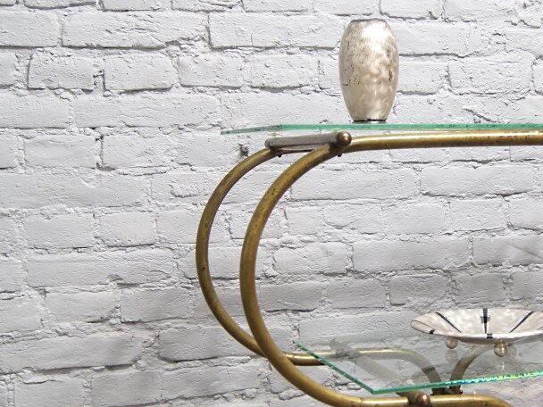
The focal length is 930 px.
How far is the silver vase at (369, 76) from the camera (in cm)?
150.0
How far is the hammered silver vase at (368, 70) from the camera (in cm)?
150.0
